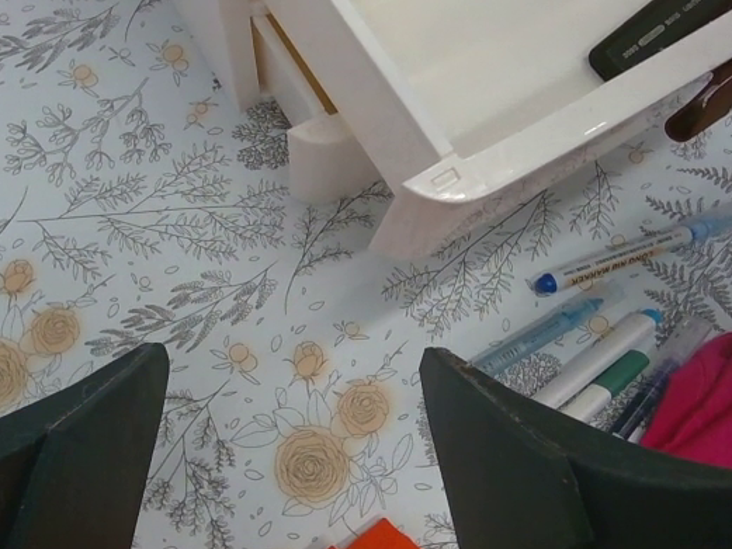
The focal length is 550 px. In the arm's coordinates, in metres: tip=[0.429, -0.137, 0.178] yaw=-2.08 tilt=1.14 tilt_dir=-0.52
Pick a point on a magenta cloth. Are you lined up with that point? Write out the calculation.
Magenta cloth: pixel (707, 416)
Spot straight below the gripper: (291, 399)
Gap right in the image ≈ 0.217 m
Gap up in the image ≈ -0.009 m
Image right, in the arm's axes = (cos(yaw), sin(yaw)) = (cos(-2.08), sin(-2.08)) = (-0.487, -0.873)
Image up, in the arm's axes = (-sin(yaw), cos(yaw)) = (0.873, -0.487)
Move = gap right × image right + gap up × image up = 0.217 × (-0.487, -0.873) + (-0.009) × (0.873, -0.487) = (-0.114, -0.185) m
New position = tip + move = (0.429, -0.137) + (-0.114, -0.185) = (0.315, -0.322) m
Length of the move = √((-0.114)² + (-0.185)²) = 0.217 m
Lined up (within 0.02 m)? 0.217 ≥ 0.02, so no
